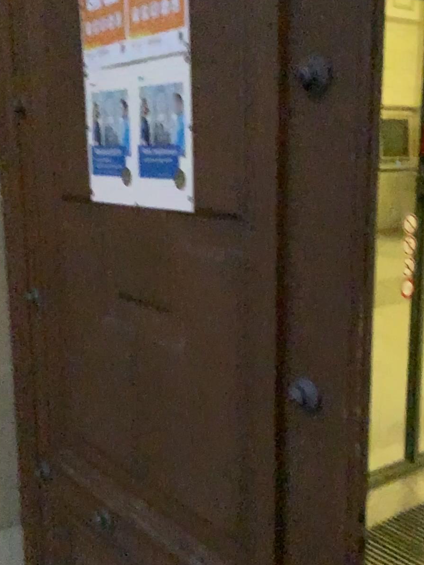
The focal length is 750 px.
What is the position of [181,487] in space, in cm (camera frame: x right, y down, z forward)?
(-7, 45, 164)

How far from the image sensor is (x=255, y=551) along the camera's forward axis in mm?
1447

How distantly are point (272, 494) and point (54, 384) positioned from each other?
920mm

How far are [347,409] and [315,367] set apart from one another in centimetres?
10

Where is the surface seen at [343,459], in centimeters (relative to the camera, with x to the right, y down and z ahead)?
(21, 28, 118)

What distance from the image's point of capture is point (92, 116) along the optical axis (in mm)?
1760

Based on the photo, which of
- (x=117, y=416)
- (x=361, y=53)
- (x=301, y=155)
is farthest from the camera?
(x=117, y=416)

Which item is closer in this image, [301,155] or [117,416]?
[301,155]

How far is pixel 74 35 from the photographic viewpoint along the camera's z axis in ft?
5.86

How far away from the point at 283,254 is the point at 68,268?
2.79ft

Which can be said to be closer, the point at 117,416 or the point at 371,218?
the point at 371,218

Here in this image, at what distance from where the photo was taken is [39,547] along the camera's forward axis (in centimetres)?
231

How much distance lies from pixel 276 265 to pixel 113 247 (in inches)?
23.0

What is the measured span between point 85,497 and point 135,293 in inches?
26.2

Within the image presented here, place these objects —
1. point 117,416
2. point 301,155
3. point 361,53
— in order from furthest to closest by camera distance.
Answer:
point 117,416
point 301,155
point 361,53

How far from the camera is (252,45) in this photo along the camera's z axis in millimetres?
1296

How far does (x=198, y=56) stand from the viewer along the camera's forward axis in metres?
1.40

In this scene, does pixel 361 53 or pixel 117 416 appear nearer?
pixel 361 53

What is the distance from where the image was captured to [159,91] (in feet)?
5.01

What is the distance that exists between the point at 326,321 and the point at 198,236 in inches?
15.3

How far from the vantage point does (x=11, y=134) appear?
2.12m

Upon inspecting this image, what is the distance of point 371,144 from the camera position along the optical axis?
1.08 meters

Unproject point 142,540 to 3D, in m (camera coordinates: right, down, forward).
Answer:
(-0.17, 0.62, 1.80)
